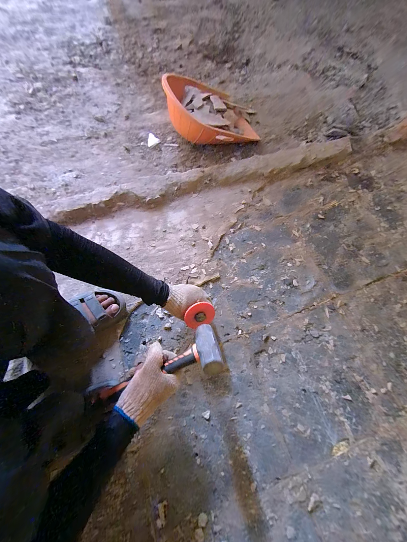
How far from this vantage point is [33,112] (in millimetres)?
871

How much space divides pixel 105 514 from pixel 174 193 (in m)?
0.876

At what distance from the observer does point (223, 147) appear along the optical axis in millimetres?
830

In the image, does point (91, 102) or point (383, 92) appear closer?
point (91, 102)

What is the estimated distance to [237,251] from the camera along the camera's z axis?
658mm

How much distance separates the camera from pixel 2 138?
2.621 feet

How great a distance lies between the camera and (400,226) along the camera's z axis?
70.8 cm

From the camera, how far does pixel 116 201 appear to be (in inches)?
26.99

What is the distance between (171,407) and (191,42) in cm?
186.3

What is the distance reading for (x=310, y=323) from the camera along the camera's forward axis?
22.50 inches

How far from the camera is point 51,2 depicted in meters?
1.203

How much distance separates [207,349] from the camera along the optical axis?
35.4 cm

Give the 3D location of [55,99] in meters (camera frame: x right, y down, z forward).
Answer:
(-0.703, -0.813, 0.902)

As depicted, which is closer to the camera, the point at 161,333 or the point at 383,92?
the point at 161,333

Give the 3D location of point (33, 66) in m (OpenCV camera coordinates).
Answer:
(-0.877, -1.056, 0.979)

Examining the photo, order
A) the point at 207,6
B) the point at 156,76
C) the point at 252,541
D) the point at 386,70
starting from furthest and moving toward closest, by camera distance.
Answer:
the point at 207,6 > the point at 386,70 > the point at 156,76 > the point at 252,541

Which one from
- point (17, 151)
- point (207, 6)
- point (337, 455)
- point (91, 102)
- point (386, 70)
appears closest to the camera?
point (337, 455)

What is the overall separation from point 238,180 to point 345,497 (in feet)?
3.100

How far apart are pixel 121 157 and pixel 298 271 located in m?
0.849

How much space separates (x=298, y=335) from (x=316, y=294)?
0.148 m

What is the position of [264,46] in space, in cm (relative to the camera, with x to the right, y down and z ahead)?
(40.1, -146.4, 123.9)

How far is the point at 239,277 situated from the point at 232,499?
1.739 ft

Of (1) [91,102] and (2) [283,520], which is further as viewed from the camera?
(1) [91,102]
